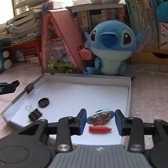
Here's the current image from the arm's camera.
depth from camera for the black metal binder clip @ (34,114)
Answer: The depth is 28.8 centimetres.
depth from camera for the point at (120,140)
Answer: The depth is 21.1 centimetres.
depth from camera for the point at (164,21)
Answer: The depth is 32.1 centimetres.
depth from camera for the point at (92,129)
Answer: The depth is 23.8 centimetres.
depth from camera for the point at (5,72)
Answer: The depth is 59.6 centimetres.
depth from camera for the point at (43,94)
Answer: The depth is 37.6 centimetres.
